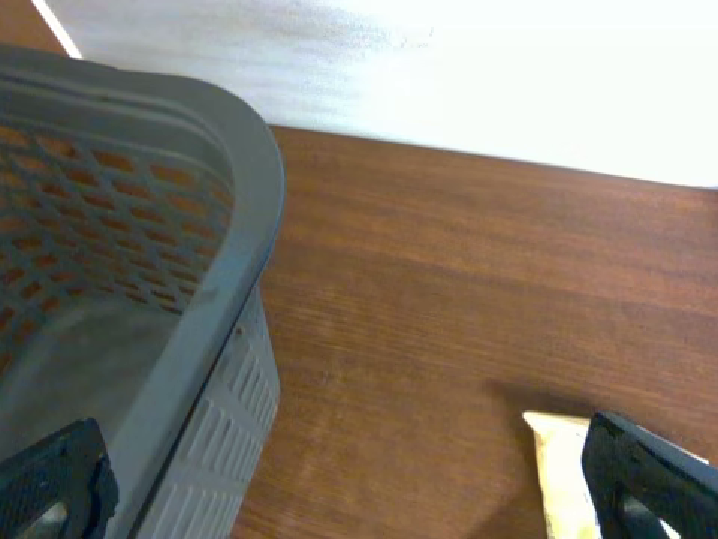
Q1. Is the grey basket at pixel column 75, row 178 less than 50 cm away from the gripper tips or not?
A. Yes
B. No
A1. A

